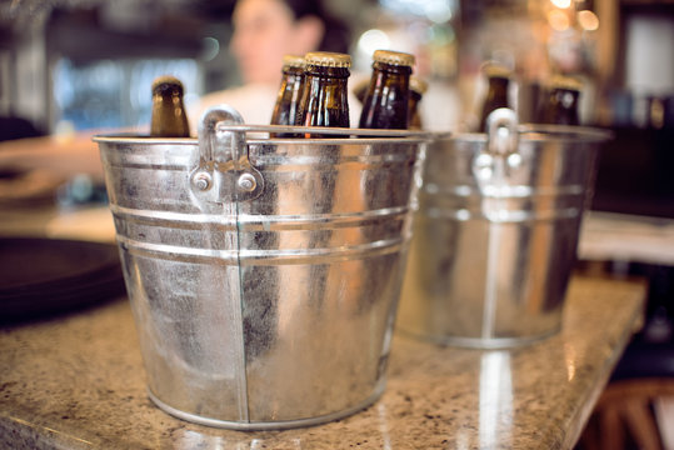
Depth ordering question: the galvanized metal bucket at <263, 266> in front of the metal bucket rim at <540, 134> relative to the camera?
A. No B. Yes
B
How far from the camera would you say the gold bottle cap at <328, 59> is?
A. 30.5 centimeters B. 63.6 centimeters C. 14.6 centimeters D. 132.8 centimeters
B
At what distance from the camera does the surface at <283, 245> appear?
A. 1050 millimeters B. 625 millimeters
B
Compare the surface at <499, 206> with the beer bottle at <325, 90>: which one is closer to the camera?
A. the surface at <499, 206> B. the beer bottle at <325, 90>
B
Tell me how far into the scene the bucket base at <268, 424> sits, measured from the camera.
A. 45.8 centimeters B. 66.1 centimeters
B
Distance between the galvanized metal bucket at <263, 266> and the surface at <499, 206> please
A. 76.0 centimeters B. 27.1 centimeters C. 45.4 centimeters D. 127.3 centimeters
B
